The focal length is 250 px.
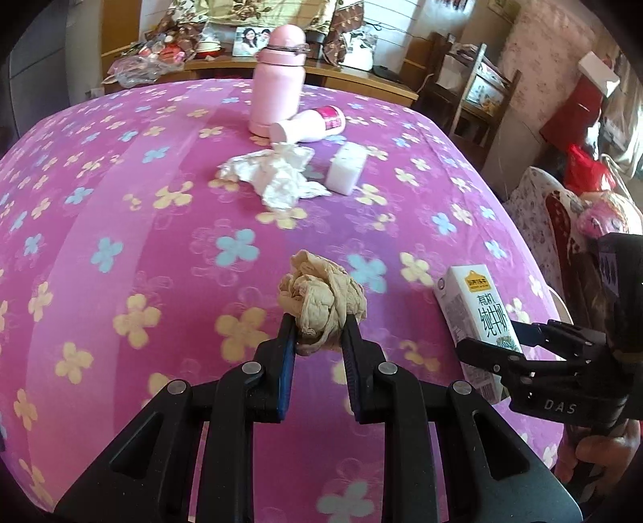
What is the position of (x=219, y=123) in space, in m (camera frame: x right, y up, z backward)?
(-0.156, 0.219, -0.322)

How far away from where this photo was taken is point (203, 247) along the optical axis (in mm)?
188

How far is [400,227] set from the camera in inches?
9.97

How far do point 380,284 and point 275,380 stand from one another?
0.149 m

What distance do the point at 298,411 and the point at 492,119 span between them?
5.663 ft

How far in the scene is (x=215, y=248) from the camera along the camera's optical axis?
190mm

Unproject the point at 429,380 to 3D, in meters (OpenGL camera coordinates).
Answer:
(0.084, -0.089, -0.159)

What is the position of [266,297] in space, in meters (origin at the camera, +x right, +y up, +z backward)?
(-0.037, -0.024, -0.175)

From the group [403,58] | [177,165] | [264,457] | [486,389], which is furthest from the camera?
[403,58]

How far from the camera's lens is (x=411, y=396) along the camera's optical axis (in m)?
0.060

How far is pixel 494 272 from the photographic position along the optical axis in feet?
0.821

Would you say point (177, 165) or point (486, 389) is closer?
point (486, 389)

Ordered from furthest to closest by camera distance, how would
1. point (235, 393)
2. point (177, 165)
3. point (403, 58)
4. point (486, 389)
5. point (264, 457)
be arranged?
point (403, 58), point (177, 165), point (486, 389), point (264, 457), point (235, 393)

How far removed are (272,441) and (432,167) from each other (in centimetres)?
43.2

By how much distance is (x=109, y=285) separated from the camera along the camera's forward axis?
0.146 m

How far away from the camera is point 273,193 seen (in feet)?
0.705

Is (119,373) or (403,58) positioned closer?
(119,373)

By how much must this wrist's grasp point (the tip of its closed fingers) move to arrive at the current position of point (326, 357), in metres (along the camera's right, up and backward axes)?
(0.005, -0.028, -0.027)

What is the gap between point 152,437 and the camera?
0.043 m

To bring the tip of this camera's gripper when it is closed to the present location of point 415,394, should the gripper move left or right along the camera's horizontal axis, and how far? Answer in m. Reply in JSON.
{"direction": "right", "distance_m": 0.029}

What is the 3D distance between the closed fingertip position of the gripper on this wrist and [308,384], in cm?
4.5

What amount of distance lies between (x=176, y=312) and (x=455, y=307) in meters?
0.210

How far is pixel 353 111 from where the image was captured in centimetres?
46.0

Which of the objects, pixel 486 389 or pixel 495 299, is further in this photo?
pixel 495 299

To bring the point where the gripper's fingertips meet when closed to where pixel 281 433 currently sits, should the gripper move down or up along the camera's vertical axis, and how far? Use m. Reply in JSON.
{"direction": "down", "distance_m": 0.067}

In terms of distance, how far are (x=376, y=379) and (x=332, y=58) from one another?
1530 millimetres

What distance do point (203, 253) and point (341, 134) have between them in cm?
30.3
